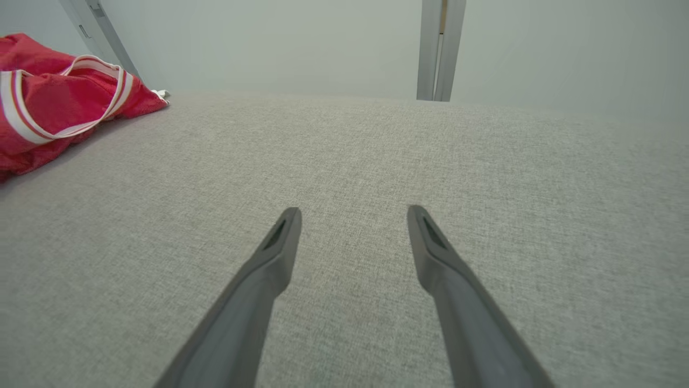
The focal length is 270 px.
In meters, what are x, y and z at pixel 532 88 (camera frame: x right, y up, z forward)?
(0.362, 0.200, 0.499)

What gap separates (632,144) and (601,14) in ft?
1.166

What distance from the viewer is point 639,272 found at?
0.408 ft

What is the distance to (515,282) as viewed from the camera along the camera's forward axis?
0.422ft

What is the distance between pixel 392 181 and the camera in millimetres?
191

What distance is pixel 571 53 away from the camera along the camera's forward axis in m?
0.442

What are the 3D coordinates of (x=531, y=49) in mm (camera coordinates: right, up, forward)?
(335, 256, 463)

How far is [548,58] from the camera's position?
46.0 cm

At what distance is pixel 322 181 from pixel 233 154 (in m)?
0.101

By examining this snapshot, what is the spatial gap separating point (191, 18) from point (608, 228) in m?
0.910

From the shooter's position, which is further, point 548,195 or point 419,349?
point 548,195

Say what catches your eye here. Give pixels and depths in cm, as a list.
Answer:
- grey post (438, 49): 52.3 cm
- garment (49, 102): 27.9 cm

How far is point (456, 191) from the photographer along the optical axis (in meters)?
0.177

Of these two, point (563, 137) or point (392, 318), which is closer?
point (392, 318)

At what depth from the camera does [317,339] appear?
12.0 centimetres

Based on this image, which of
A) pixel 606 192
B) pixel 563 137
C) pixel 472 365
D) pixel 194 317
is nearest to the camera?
pixel 472 365

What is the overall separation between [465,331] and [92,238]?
0.803 feet

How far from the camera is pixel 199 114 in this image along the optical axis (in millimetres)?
333
